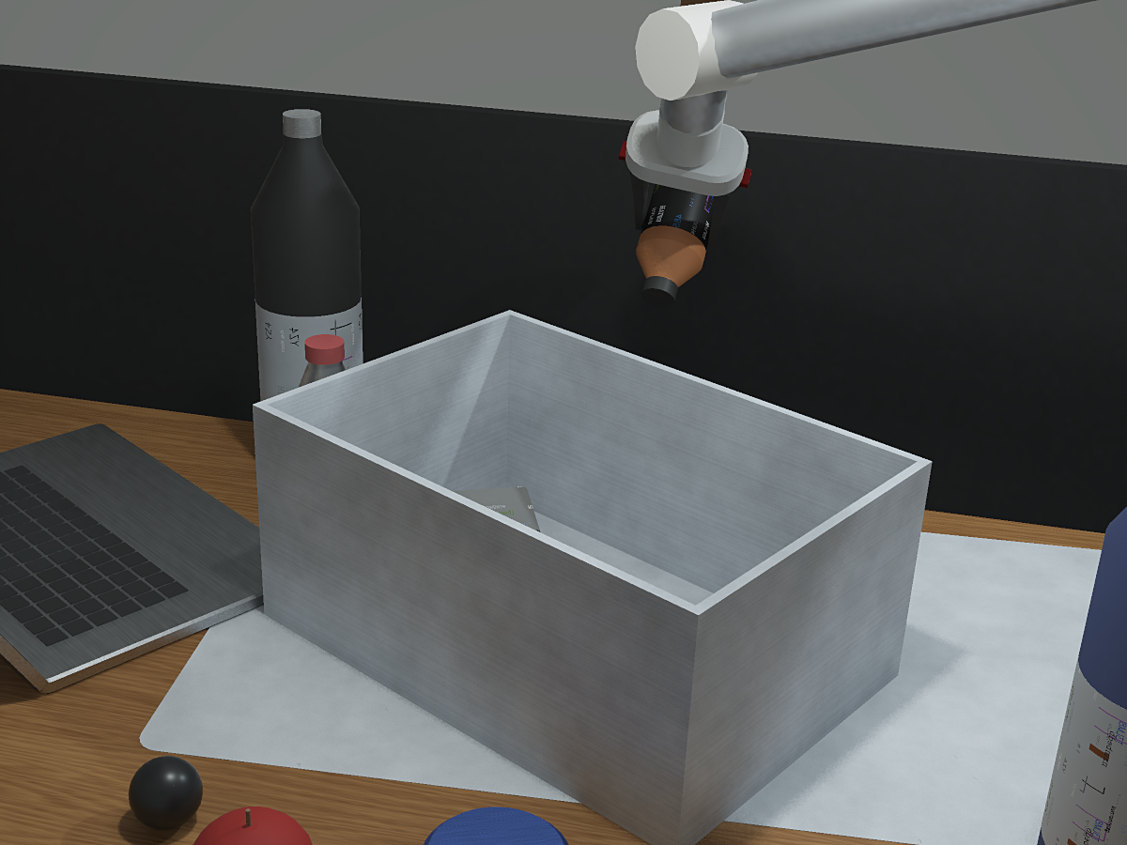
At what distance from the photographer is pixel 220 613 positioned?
42.85 inches

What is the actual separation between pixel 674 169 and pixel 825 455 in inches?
11.91

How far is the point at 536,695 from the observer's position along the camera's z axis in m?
0.925

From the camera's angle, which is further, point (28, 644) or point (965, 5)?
point (28, 644)

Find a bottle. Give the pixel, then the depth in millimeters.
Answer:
[304,257], 1202 millimeters

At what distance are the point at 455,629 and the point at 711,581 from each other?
0.861ft

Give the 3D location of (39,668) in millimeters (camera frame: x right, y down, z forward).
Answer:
(-353, 166, 1014)

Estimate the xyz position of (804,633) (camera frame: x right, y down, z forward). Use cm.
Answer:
(14.8, 12.9, 92.4)

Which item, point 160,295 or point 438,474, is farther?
point 160,295

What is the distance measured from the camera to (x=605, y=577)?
0.853m

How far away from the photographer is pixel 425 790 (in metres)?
0.935

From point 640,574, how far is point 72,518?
0.454 metres

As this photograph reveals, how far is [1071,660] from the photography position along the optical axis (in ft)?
3.579

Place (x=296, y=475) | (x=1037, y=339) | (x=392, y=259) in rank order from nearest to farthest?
(x=296, y=475), (x=1037, y=339), (x=392, y=259)

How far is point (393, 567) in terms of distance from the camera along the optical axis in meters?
0.983

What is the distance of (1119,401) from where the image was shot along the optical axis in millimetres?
1450

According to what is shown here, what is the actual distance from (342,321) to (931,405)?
1.988 ft

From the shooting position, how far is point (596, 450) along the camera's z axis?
46.72 inches
